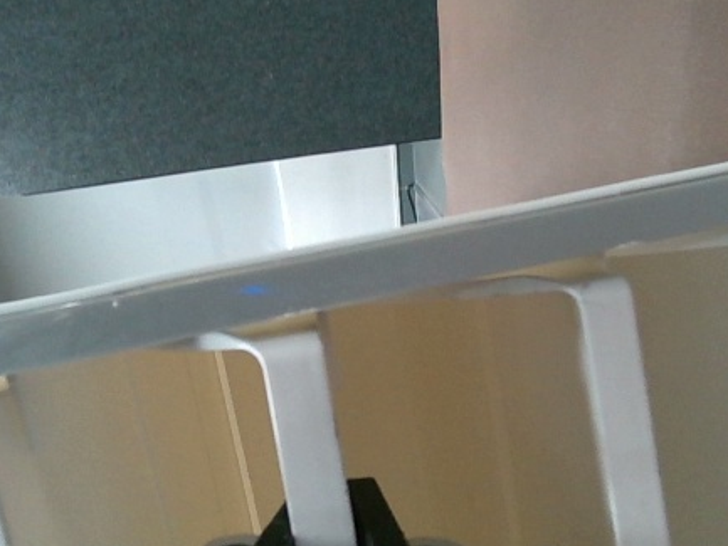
between the spot at pixel x=69, y=405 and the spot at pixel x=168, y=274 which is further from camera -> The spot at pixel x=69, y=405
What depth would a depth sensor at the camera report for the spot at pixel x=172, y=387, in mm? -> Around 196 millimeters
Distance of the spot at pixel x=113, y=333 from the lens, in mm? -> Around 120 millimeters
checking depth order, the spot at pixel x=27, y=357 or the spot at pixel x=510, y=412 nearer the camera? -> The spot at pixel x=27, y=357
what depth is the spot at pixel x=634, y=402 at
Use mm. -> Around 139 millimeters
Please give distance of the spot at pixel x=510, y=412 from the spot at pixel x=27, y=357. Use mm. -> Around 127 millimeters
